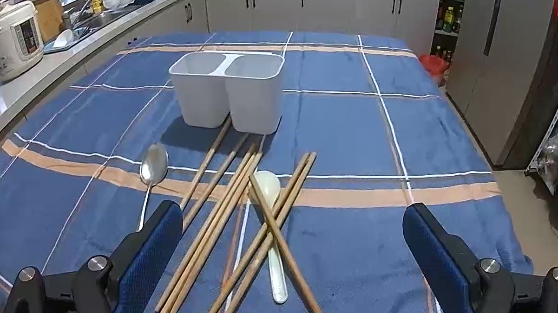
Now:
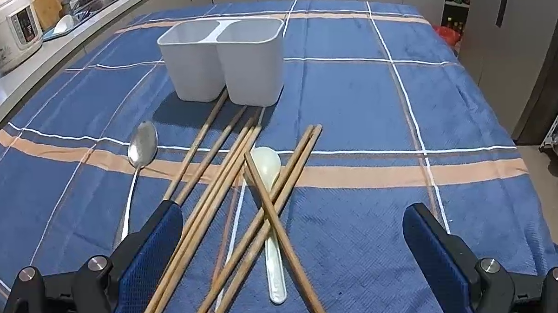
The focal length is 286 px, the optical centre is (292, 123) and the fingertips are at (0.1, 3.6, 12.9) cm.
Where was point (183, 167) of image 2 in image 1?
[192, 186]
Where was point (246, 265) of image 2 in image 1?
[251, 271]
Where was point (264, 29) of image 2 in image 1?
[267, 66]
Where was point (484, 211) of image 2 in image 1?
[458, 228]
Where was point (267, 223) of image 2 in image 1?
[270, 235]
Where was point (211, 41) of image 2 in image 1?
[219, 74]
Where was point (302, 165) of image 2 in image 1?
[299, 187]
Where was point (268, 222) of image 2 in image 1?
[271, 235]
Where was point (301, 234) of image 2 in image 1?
[299, 245]
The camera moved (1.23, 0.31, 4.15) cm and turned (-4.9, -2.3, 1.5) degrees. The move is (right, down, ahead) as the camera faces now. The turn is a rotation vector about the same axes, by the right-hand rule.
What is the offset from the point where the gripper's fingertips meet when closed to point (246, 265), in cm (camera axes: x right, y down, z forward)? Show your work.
In image 1: (251, 271)
Lens distortion: too large to triangulate
Depth: about 19.5 cm
Right of the camera: about -3.5 cm
Down from the camera: about 10.7 cm
Offset = (right, down, depth) - fingertips = (-3.5, 10.7, 19.5) - (0.1, 3.6, 12.9) = (-3.6, 7.1, 6.6) cm
Is that point where the fingertips would close? no
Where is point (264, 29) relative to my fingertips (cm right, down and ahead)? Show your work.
In image 1: (267, 66)
Lens distortion: too large to triangulate
Depth: about 34.4 cm
Right of the camera: about -3.5 cm
Down from the camera: about -11.8 cm
Offset = (right, down, depth) - fingertips = (-3.5, -11.8, 34.4) - (0.1, 3.6, 12.9) = (-3.6, -15.4, 21.5) cm
Is that point where the fingertips would close? no
